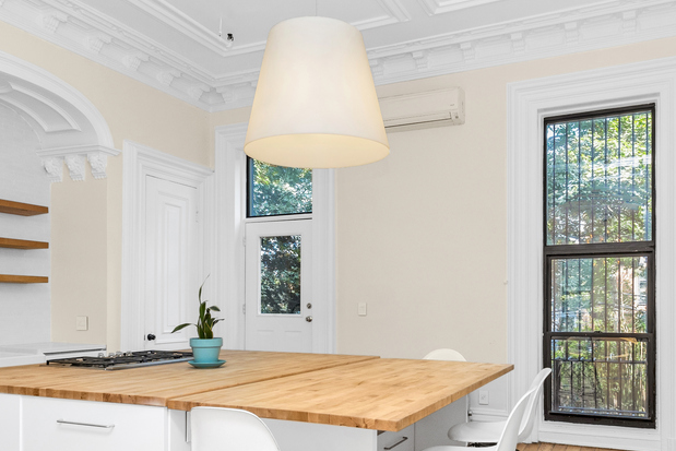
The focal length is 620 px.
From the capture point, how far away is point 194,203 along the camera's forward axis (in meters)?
5.96

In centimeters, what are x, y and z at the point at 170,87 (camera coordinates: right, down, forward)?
(-144, -116, 570)

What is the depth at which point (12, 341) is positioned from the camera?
488 cm

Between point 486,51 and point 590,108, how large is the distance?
921 mm

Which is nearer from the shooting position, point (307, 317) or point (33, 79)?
point (33, 79)

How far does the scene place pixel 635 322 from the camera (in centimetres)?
443

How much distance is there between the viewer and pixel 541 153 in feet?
15.8

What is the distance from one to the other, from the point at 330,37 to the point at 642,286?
313cm

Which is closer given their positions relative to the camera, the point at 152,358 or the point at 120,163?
the point at 152,358

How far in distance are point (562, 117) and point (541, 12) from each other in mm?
781

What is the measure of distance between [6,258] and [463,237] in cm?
360

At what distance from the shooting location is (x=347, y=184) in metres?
5.42

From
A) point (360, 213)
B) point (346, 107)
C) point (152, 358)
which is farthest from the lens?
point (360, 213)

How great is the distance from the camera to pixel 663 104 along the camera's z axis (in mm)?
4409

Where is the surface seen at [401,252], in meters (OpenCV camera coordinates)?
(0.53, 0.24, 5.14)

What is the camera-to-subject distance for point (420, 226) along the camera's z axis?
16.7 ft

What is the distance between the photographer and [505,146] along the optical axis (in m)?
4.87

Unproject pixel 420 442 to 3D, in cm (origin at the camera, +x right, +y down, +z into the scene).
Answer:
(42, 110, 300)

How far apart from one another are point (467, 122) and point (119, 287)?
3.06 m

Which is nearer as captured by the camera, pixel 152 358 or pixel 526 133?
pixel 152 358

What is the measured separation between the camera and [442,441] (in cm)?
299

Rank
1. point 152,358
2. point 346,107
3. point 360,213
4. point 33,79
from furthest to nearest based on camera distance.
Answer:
point 360,213 > point 33,79 > point 152,358 > point 346,107

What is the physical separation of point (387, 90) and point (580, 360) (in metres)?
2.71
